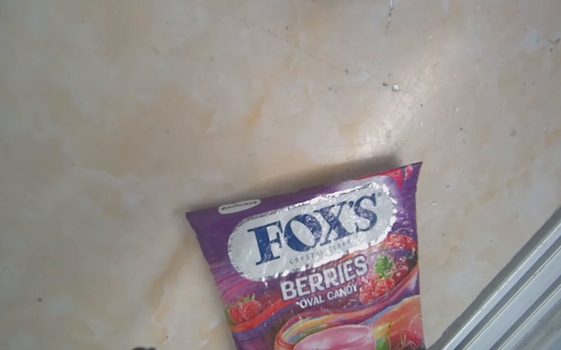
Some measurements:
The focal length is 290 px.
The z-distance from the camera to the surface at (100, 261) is 160 mm.
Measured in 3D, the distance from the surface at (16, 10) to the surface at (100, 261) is 118 mm.
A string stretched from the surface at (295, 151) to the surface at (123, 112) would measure 92 mm.
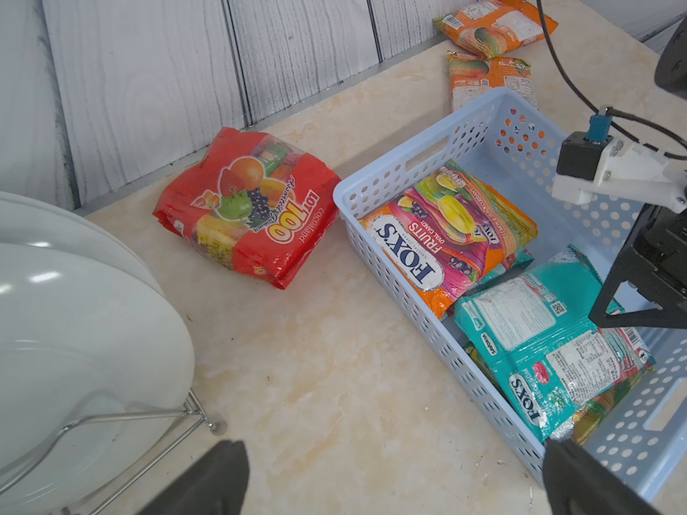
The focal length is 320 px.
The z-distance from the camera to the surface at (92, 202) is 432 mm.
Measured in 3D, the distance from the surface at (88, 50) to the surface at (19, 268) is 260 mm.
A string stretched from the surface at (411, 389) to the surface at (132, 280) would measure 239 mm.
